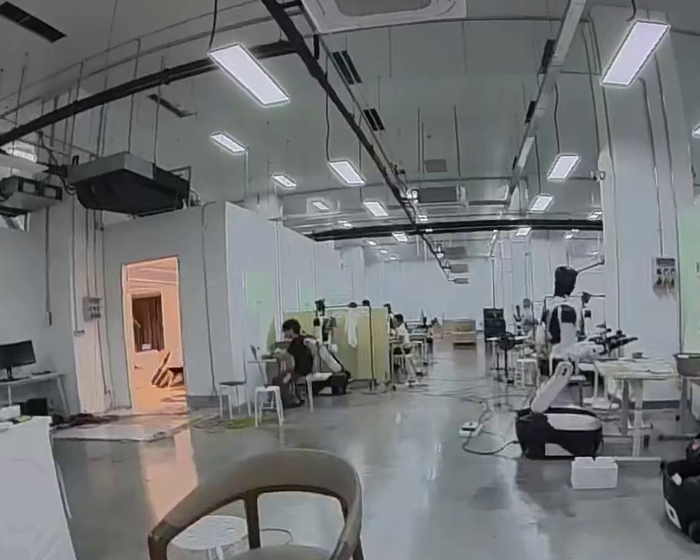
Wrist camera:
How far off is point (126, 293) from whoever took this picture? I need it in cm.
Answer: 732.1 cm from the camera.
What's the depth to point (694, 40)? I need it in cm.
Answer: Looks like 525.4 cm.
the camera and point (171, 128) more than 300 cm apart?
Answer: yes
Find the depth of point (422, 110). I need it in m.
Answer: I'd estimate 7.505 m.
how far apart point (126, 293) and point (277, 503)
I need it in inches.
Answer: It comes to 202.8 in.
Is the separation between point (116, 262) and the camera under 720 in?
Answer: yes
